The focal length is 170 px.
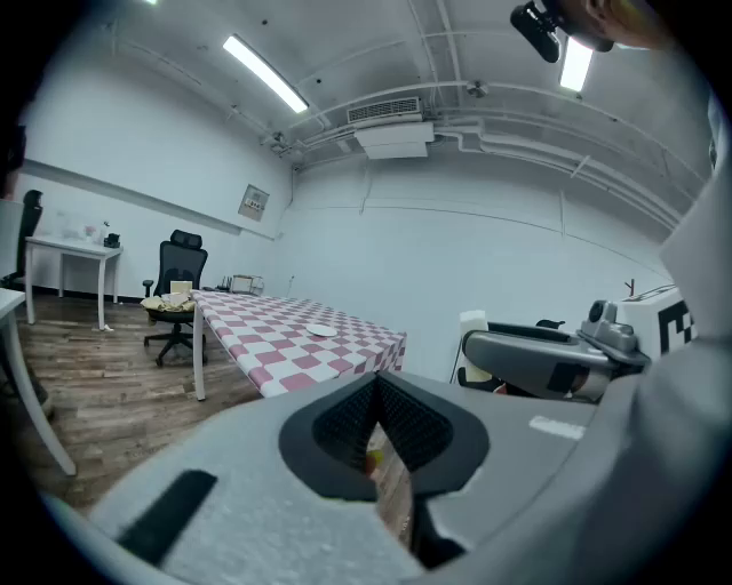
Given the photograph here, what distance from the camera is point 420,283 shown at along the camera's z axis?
1951mm

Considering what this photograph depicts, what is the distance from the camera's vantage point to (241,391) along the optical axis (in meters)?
1.07

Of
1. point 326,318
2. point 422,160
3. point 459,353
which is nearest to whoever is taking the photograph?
point 326,318

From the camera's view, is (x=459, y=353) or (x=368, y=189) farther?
(x=368, y=189)

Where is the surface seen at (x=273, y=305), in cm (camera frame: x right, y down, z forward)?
(-62.1, 10.8, 103.6)

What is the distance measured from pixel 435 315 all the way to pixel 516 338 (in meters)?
1.88

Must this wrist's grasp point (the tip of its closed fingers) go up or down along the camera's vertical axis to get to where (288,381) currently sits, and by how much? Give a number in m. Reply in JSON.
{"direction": "down", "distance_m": 0.171}

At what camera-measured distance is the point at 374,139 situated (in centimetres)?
181.8

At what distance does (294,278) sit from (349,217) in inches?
53.92

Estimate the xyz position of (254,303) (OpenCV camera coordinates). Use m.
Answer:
(-0.712, 0.088, 0.952)

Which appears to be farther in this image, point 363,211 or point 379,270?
point 363,211

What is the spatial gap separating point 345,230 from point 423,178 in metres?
1.33

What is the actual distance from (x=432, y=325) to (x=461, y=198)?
1587mm

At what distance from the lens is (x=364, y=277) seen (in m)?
2.26

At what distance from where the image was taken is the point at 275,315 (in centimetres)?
84.6

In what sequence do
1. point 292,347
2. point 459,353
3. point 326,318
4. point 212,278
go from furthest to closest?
point 212,278
point 459,353
point 326,318
point 292,347

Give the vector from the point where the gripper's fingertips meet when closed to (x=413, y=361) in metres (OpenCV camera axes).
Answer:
(0.500, 0.789, 1.768)

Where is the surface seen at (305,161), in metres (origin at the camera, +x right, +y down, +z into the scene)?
(-1.239, -2.494, 2.802)

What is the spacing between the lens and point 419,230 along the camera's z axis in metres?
2.02

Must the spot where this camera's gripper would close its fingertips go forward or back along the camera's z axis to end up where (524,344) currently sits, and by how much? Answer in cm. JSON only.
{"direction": "back", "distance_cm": 2.4}

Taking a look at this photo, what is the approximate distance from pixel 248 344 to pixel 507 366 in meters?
0.62

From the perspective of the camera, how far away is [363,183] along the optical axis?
2465 mm

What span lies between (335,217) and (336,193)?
478 millimetres

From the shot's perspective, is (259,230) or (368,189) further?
(259,230)

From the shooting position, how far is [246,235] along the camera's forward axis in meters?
2.68

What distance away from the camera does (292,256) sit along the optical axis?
2.90 meters

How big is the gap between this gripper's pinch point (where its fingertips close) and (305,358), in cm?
48.5
